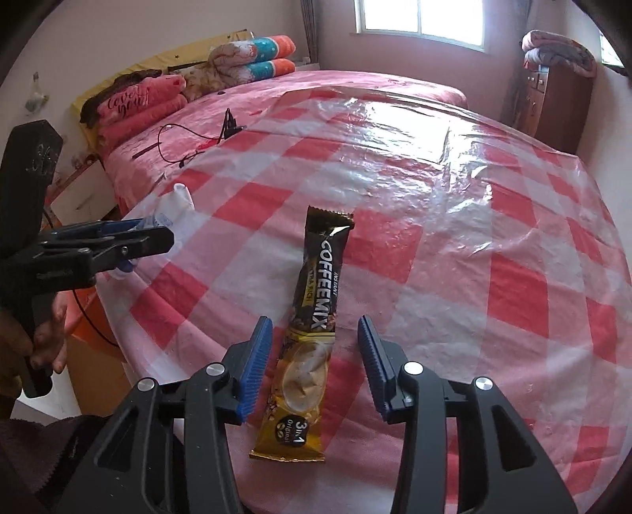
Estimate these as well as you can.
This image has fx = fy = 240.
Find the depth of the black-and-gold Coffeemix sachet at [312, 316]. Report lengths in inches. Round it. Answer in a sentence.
The distance between the lens and the black-and-gold Coffeemix sachet at [312, 316] is 5 in.
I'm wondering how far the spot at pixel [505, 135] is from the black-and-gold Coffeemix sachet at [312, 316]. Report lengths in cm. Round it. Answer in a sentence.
The real-world distance between the black-and-gold Coffeemix sachet at [312, 316] and the spot at pixel [505, 135] is approximately 44 cm.
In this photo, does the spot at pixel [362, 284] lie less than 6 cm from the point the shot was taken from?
no
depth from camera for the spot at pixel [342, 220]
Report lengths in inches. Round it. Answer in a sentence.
The spot at pixel [342, 220] sits 6 in from the camera.
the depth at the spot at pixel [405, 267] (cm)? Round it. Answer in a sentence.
Relative to the camera, the spot at pixel [405, 267] sits at a depth of 15 cm.
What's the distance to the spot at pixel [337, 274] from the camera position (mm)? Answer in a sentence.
The spot at pixel [337, 274] sits 135 mm from the camera.
